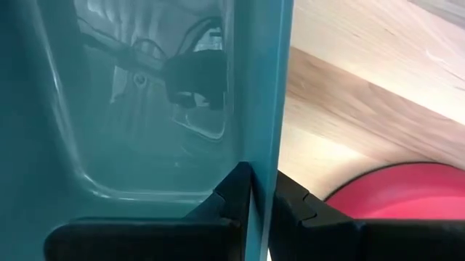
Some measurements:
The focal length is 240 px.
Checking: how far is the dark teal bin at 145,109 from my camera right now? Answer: 14.7 cm.
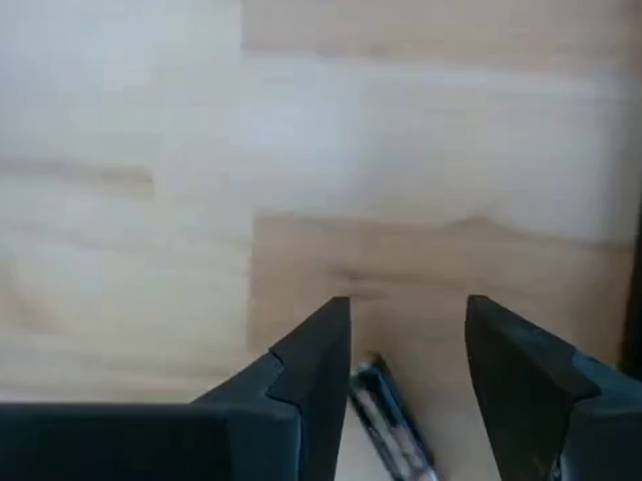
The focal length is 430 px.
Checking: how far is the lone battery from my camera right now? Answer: 12.5 cm.
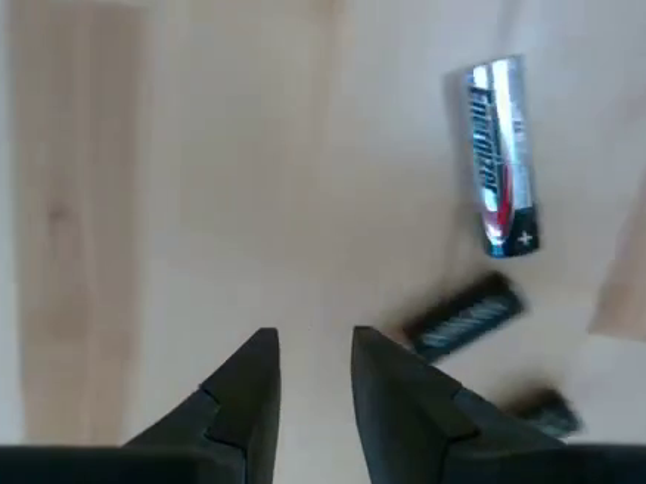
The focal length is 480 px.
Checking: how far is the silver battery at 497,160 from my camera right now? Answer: 12.6 cm.
